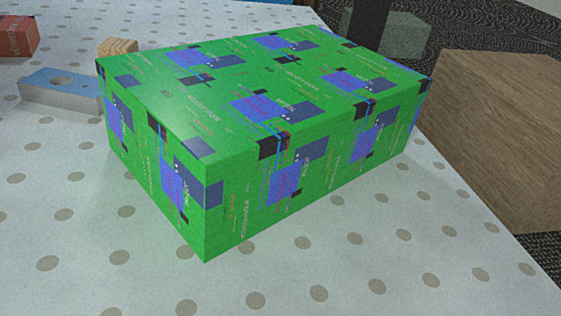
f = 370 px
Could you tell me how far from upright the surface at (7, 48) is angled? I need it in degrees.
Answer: 0 deg
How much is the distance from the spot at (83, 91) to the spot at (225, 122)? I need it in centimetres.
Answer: 17.3 cm
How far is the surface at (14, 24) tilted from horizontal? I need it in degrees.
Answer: 0 deg
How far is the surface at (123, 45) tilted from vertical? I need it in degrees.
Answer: 89 deg
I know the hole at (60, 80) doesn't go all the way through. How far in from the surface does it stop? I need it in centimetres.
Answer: 0.6 cm
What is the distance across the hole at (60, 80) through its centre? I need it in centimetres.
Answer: 1.7 cm
